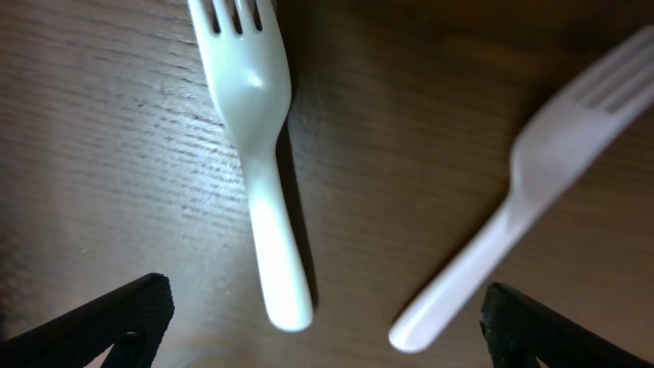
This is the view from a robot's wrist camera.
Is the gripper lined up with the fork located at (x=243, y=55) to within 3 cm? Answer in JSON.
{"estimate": false}
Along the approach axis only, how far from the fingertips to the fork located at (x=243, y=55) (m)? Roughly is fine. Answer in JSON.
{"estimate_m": 0.03}
